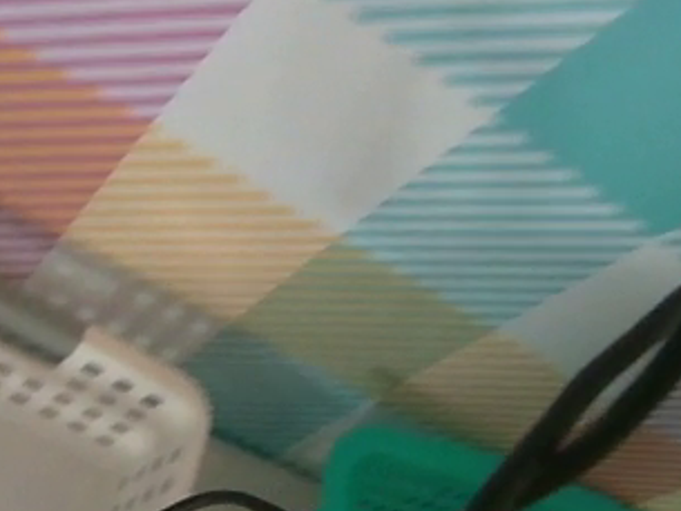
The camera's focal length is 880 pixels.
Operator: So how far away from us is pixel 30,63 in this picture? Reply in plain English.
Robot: The depth of pixel 30,63 is 30.8 centimetres.
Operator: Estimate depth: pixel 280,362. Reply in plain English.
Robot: Measured from the camera, pixel 280,362 is 43.2 centimetres away.
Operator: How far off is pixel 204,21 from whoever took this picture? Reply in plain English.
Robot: In camera coordinates, pixel 204,21 has a depth of 28.6 centimetres.
